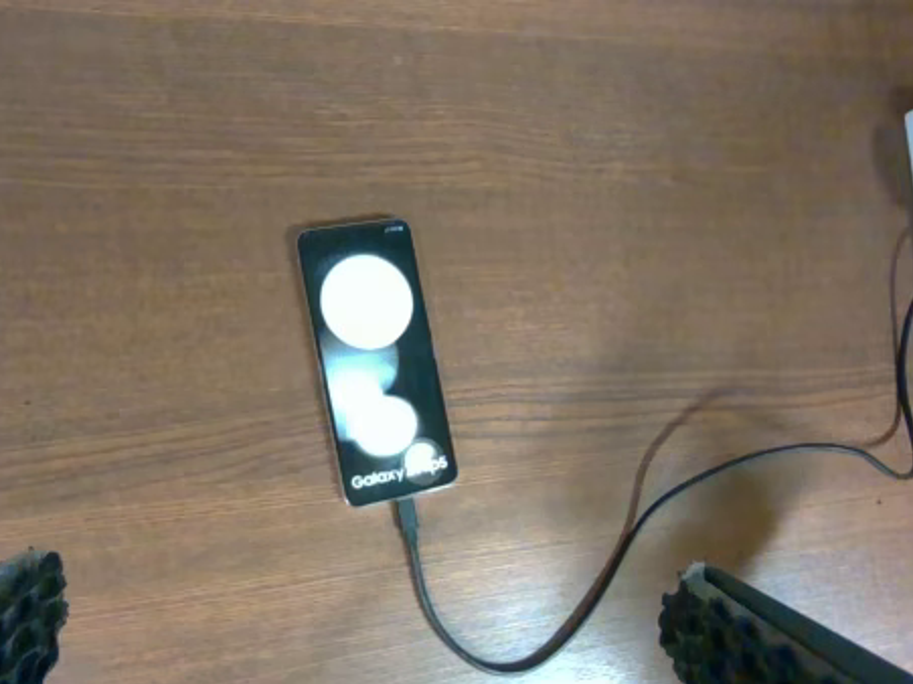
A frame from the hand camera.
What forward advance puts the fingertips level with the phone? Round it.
around 0.29 m
